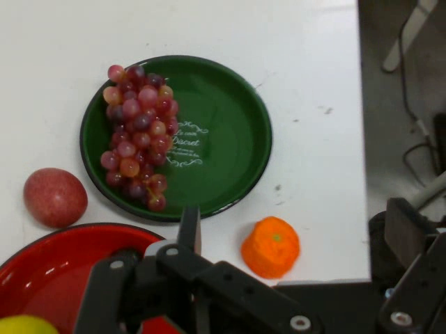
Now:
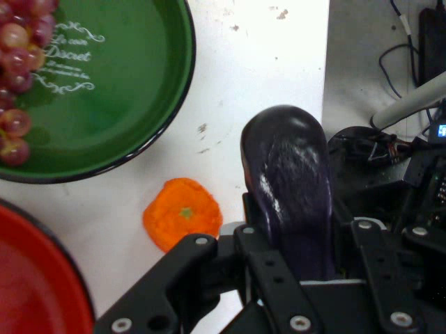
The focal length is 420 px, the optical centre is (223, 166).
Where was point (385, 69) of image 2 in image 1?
[409, 164]
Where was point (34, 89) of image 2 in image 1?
[164, 164]
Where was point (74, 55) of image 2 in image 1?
[188, 142]
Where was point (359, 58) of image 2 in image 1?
[385, 157]
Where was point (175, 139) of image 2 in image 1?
[259, 196]
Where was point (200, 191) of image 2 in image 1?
[285, 225]
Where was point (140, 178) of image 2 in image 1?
[236, 223]
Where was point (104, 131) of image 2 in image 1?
[211, 190]
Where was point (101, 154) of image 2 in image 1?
[211, 204]
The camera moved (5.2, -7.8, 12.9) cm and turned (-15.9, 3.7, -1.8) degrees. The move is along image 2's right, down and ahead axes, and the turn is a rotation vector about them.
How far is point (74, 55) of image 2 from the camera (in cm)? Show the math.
Same point in image 1: (188, 142)
Lens distortion: small
Without the rotation = (188, 142) rotated by (15.9, -3.7, 1.8) degrees = (160, 18)
Disparity in x = 160 − 74 = 86 px
Pixels from centre = 160 − 223 = -63 px
Depth = (focal length × move right − pixels from centre × move ahead) / disparity = (420 × 5.2 − (-63) × 12.9) / 86 = (2184 − (-812.7)) / 86 = 2996.7 / 86 = 34.8 cm
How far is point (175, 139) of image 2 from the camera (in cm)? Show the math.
Same point in image 1: (259, 196)
Lens distortion: small
Without the rotation = (259, 196) rotated by (15.9, -3.7, 1.8) degrees = (233, 79)
Disparity in y = 79 − 139 = -60 px
Pixels from centre = 79 − 166 = -87 px
Depth = (focal length × move down − pixels from centre × move ahead) / disparity = (420 × (-7.8) − (-87) × 12.9) / (-60) = (-3276 − (-1122.3)) / (-60) = -2153.7 / (-60) = 35.9 cm
